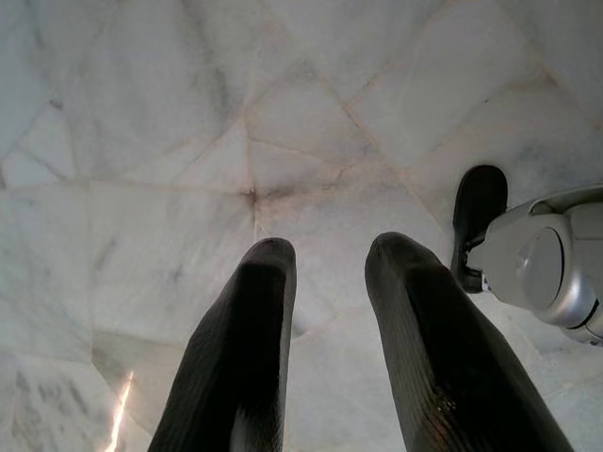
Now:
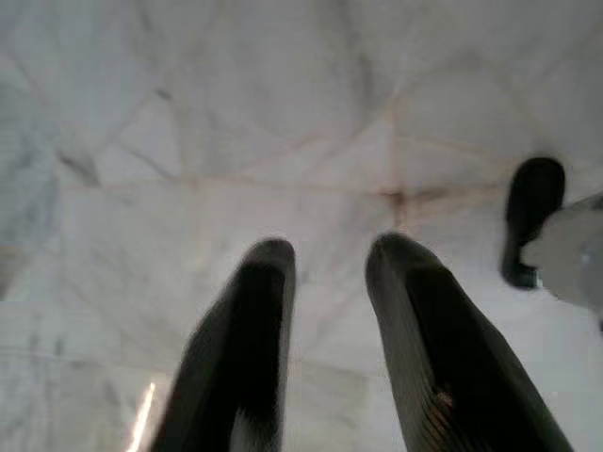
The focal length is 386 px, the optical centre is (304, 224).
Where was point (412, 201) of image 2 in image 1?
[264, 200]
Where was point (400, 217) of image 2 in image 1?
[256, 215]
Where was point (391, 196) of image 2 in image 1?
[247, 195]
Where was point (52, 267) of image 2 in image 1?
out of view
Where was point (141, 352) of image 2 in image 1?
[48, 342]
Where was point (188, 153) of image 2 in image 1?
[80, 157]
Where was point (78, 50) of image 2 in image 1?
out of view
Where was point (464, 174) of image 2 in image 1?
[306, 175]
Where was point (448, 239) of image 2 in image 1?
[297, 234]
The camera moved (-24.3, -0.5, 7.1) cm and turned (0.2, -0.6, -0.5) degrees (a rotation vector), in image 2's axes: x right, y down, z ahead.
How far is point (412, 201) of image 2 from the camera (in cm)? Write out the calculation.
Match in image 1: (264, 200)
Lens distortion: small
With the camera's turn undone = (264, 200) rotated by (-0.2, 0.6, 0.5) degrees = (268, 201)
Parallax in x = 268 - 412 = -144 px
Pixels from centre = 268 - 304 = -36 px
Depth = (focal length * move right - pixels from centre * move ahead) / parallax = (386 * (-24.3) - (-36) * 7.1) / (-144) = (-9379.8 - (-255.6)) / (-144) = -9124.2 / (-144) = 63.4 cm
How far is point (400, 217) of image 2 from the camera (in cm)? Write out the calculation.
Match in image 1: (256, 215)
Lens distortion: small
With the camera's turn undone = (256, 215) rotated by (-0.2, 0.6, 0.5) degrees = (260, 216)
Parallax in x = 260 - 400 = -140 px
Pixels from centre = 260 - 304 = -44 px
Depth = (focal length * move right - pixels from centre * move ahead) / parallax = (386 * (-24.3) - (-44) * 7.1) / (-140) = (-9379.8 - (-312.4)) / (-140) = -9067.4 / (-140) = 64.8 cm
